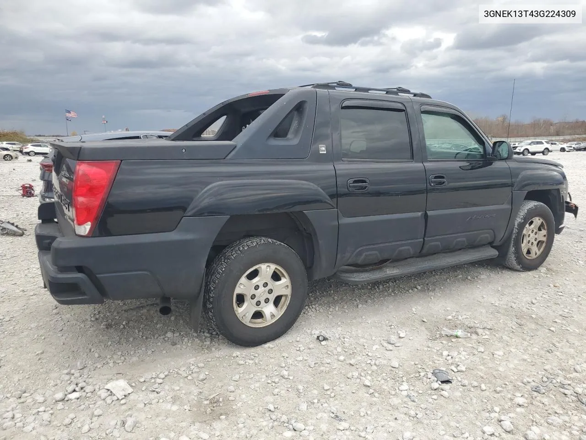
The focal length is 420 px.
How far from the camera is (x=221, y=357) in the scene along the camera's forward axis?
3.06 meters

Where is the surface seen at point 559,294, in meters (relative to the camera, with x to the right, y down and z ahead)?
(2.68, 0.75, 4.24)

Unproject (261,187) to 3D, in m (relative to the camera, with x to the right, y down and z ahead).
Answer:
(-0.23, -0.23, 3.01)

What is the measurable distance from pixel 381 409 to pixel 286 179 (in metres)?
1.66

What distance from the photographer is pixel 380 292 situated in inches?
168

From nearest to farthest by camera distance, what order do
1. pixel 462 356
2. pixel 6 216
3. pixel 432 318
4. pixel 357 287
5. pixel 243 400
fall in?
pixel 243 400 < pixel 462 356 < pixel 432 318 < pixel 357 287 < pixel 6 216

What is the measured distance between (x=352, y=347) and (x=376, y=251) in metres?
0.86

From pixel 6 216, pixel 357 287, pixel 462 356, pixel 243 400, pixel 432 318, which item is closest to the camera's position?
pixel 243 400

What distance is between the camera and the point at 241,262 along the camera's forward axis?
2.98m

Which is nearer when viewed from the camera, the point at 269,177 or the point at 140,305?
the point at 269,177

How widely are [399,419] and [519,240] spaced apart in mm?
3097

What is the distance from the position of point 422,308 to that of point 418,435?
1.72 meters

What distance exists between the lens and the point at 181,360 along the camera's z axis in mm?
3031

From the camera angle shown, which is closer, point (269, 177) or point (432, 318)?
point (269, 177)

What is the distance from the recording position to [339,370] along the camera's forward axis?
2.91 meters

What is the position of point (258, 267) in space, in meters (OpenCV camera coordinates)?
(-0.25, 0.35, 3.07)

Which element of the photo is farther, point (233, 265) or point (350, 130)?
point (350, 130)

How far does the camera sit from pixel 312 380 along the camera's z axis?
9.21 feet

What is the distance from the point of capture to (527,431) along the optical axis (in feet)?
7.62

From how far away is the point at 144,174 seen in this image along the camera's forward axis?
8.71 feet

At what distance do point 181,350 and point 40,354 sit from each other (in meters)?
1.01

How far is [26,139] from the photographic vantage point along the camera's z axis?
62406 millimetres

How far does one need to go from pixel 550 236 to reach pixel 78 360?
198 inches
